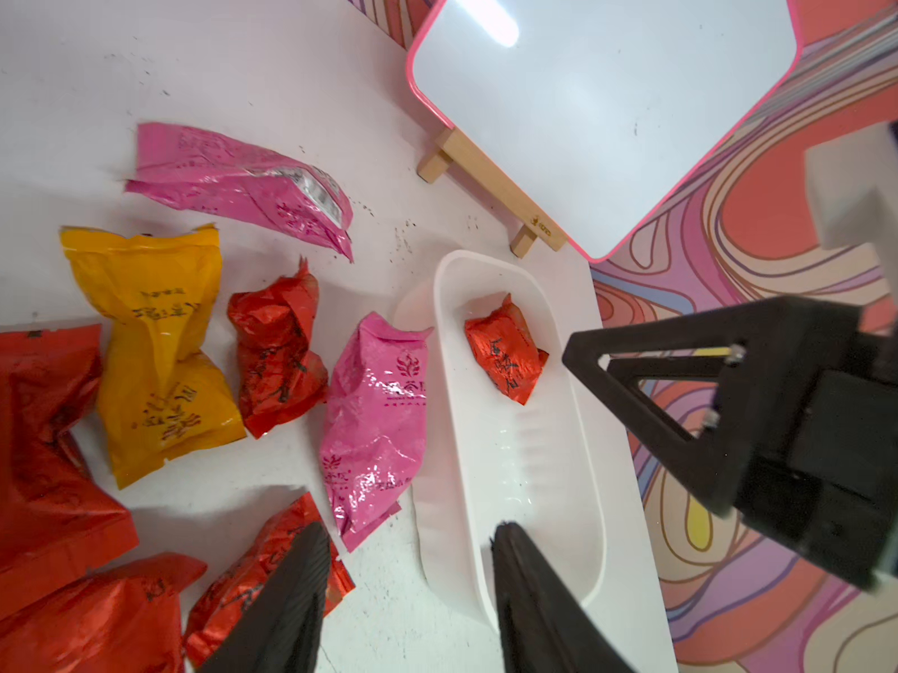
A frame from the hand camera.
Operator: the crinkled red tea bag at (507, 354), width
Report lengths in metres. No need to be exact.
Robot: It measures about 0.05 m.
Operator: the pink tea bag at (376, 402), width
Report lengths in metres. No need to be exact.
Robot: It measures about 0.06 m.
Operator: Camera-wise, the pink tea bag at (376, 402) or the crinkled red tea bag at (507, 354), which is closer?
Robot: The nearer one is the pink tea bag.
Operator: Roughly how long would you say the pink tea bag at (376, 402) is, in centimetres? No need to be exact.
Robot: 12 cm or so.
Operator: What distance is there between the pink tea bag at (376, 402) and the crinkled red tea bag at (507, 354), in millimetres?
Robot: Close to 182 mm.
